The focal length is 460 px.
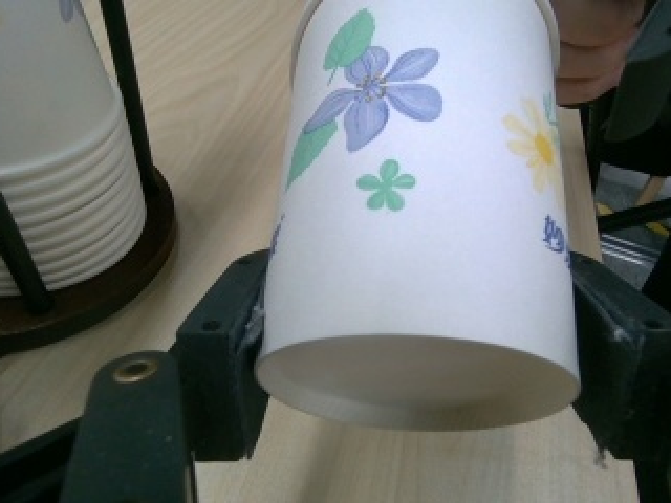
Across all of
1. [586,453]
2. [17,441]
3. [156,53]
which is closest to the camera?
[17,441]

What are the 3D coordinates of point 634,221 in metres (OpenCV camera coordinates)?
(0.888, -0.090, 1.284)

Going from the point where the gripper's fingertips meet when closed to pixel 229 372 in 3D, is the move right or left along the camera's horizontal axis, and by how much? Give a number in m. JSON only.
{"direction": "left", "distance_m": 0.032}

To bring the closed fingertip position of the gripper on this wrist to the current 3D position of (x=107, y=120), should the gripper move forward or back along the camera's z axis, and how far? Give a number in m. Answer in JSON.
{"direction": "forward", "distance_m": 0.033}

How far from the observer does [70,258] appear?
0.155 meters

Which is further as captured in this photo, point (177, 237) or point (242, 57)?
point (242, 57)

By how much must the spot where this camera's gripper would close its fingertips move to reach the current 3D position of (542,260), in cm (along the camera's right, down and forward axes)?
(1.0, -0.6, -5.2)

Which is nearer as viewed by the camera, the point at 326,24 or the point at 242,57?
the point at 326,24

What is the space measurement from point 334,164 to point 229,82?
9.92 inches

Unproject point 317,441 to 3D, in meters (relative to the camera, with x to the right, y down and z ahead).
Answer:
(-0.006, 0.063, 0.153)

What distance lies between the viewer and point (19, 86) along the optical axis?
11.6 cm

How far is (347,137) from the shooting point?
0.068 meters

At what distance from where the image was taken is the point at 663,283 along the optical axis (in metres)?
0.371

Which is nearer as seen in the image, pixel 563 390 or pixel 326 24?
pixel 563 390

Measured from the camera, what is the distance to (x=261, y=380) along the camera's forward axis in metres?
0.073

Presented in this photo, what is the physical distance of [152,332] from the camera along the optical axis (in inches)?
6.68

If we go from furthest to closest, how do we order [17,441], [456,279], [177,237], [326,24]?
[177,237]
[17,441]
[326,24]
[456,279]

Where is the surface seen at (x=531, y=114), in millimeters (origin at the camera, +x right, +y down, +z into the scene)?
(31, -22, 70)

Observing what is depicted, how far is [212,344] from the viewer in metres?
0.064

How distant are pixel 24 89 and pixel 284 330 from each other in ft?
0.334

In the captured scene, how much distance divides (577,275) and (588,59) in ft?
0.442

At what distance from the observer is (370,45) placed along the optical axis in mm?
74

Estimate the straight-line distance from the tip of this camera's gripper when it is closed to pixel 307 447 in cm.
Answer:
7.4

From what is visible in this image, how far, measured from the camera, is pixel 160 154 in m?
0.235

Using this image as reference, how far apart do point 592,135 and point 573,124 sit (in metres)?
0.017

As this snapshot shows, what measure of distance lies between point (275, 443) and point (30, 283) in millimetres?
91

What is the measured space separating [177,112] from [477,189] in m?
0.240
